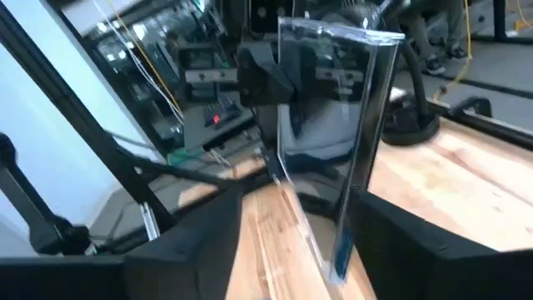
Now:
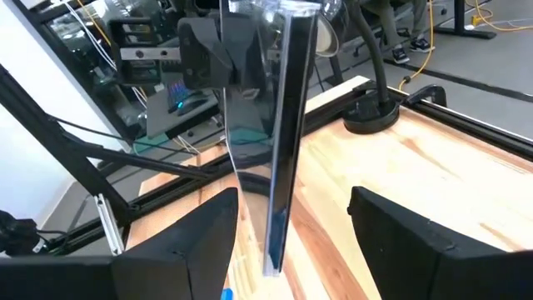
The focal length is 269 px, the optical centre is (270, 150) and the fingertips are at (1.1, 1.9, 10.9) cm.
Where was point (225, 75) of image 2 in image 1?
[282, 93]
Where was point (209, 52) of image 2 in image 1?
[267, 73]
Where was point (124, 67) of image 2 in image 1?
[187, 88]
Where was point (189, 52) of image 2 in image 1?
[247, 74]
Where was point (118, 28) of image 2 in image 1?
[186, 55]
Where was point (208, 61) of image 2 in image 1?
[265, 81]
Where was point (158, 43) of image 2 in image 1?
[216, 65]
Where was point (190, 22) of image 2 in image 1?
[250, 48]
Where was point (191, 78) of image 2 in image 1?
[247, 97]
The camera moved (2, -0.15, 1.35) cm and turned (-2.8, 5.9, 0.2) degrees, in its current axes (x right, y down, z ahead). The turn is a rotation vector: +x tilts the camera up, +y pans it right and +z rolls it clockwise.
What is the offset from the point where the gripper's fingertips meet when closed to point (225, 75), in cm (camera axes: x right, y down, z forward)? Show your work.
Match in image 1: (282, 93)
Lens distortion: small
Without the rotation = (282, 93) rotated by (2.8, -5.9, -0.2) degrees = (254, 79)
Shift in x = 254 - 225 = 29 px
Pixels from centre = 254 - 270 = -16 px
Depth = (focal length * move right - pixels from centre * move ahead) / shift = (269 * 2 - (-16) * 1.35) / 29 = (538 - (-21.6)) / 29 = 559.6 / 29 = 19.3 cm
Right of the camera = (x - centre x) * depth / focal length = (225 - 270) * 19.3 / 269 = -3.2 cm
Down from the camera = (y - centre y) * depth / focal length = (75 - 150) * 19.3 / 269 = -5.4 cm
Offset = (right, down, depth) - fingertips = (-3.2, -5.4, 19.3) - (1.1, 1.9, 10.9) = (-4.3, -7.3, 8.4) cm
Between the fingers? no
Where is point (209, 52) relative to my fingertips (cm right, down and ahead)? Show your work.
Match in image 1: (267, 73)
Lens distortion: small
Without the rotation = (267, 73) rotated by (2.8, -5.9, -0.2) degrees = (239, 58)
Shift in x = 239 - 209 = 30 px
Pixels from centre = 239 - 270 = -31 px
Depth = (focal length * move right - pixels from centre * move ahead) / shift = (269 * 2 - (-31) * 1.35) / 30 = (538 - (-41.85)) / 30 = 579.85 / 30 = 19.3 cm
Right of the camera = (x - centre x) * depth / focal length = (209 - 270) * 19.3 / 269 = -4.4 cm
Down from the camera = (y - centre y) * depth / focal length = (52 - 150) * 19.3 / 269 = -7.0 cm
Offset = (right, down, depth) - fingertips = (-4.4, -7.0, 19.3) - (1.1, 1.9, 10.9) = (-5.5, -8.9, 8.4) cm
Between the fingers? no
